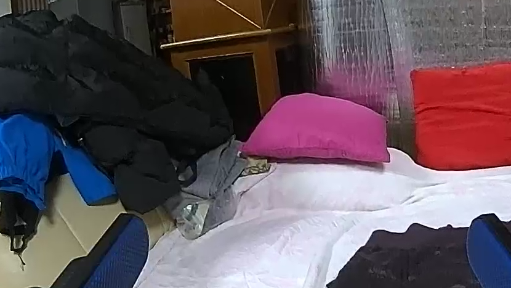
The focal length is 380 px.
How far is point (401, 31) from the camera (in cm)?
126.6
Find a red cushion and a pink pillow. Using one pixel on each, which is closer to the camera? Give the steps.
Red cushion: at (472, 119), depth ~ 111.4 cm
Pink pillow: at (305, 124), depth ~ 98.5 cm
Compare the depths: 98.5 < 111.4
Answer: pink pillow
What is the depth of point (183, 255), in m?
0.752
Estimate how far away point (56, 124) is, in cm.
64.7
